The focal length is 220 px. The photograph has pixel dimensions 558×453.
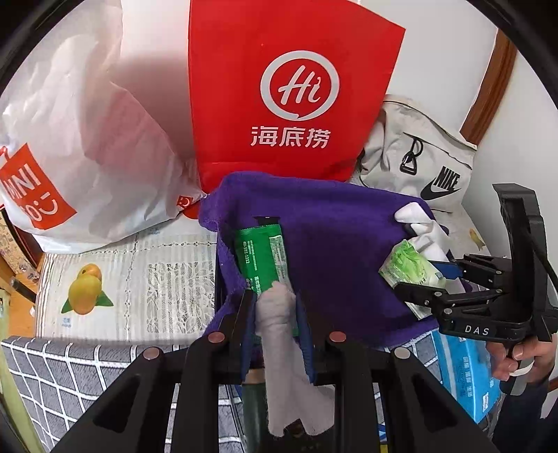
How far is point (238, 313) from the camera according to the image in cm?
9.8

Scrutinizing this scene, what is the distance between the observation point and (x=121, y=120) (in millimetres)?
125

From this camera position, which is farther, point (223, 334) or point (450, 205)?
point (450, 205)

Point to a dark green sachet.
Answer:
(262,254)

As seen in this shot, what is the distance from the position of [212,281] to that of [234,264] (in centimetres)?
4.2

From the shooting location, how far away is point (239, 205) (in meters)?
0.25

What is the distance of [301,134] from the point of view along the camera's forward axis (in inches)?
9.12

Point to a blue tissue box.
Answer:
(467, 373)

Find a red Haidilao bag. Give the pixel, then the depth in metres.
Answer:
(279, 87), 0.176 metres

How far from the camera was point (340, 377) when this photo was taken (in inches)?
2.33

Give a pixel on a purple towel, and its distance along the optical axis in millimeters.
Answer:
[328, 244], 260 millimeters

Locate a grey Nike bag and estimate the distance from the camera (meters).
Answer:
[419, 160], 0.277 meters

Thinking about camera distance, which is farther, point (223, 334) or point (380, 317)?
point (380, 317)

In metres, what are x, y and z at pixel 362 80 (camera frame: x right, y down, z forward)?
(0.098, -0.182, 0.175)

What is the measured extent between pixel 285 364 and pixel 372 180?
0.33m

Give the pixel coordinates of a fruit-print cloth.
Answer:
(115, 286)

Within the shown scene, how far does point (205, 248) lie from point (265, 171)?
4.90 inches

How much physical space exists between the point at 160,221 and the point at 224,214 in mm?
84

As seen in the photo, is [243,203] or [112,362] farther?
[243,203]

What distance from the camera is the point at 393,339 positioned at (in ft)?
0.62

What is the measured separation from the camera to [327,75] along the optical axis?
16.8 centimetres

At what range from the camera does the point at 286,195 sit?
10.83 inches

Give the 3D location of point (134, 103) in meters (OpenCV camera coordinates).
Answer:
(-0.134, -0.132, 0.139)
